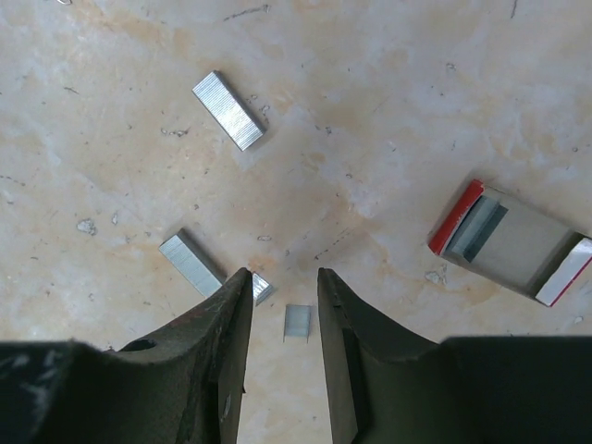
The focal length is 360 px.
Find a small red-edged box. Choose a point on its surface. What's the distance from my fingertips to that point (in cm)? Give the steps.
Where the fingertips would meet: pixel (286, 274), depth: about 14.9 cm
Small red-edged box: pixel (492, 235), depth: about 17.3 cm
Ahead = object depth - fingertip depth = 17.3 - 14.9 = 2.4 cm
Right of the fingertips: about 9.8 cm
Down from the fingertips: about -1.5 cm
Distance = sqrt(ahead^2 + right^2 + down^2) = sqrt(2.4^2 + 9.8^2 + (-1.5)^2) = 10.2 cm
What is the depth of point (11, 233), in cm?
17.4
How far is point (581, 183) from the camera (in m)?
0.163
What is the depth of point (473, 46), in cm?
14.4
